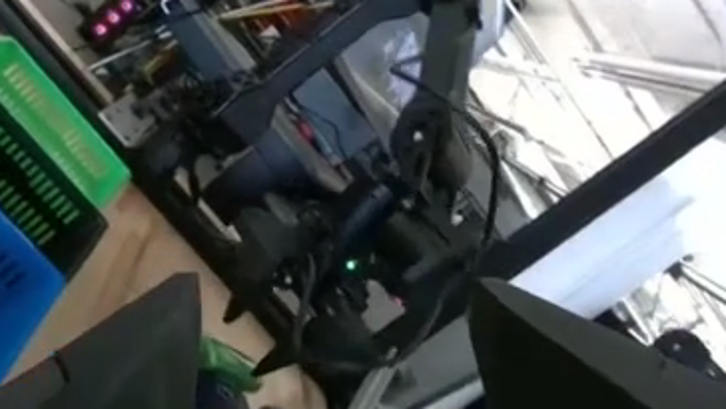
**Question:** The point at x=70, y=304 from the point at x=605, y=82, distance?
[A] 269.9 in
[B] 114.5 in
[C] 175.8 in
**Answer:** [C] 175.8 in

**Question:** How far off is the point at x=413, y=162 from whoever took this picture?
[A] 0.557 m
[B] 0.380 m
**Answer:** [A] 0.557 m

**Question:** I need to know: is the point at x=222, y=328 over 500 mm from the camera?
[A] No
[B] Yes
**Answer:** [B] Yes

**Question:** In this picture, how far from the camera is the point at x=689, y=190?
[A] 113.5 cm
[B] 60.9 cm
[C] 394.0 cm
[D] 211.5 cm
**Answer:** [C] 394.0 cm

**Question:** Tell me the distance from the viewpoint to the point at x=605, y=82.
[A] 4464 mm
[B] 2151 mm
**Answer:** [A] 4464 mm

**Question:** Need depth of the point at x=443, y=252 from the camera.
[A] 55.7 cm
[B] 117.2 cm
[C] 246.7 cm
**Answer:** [A] 55.7 cm

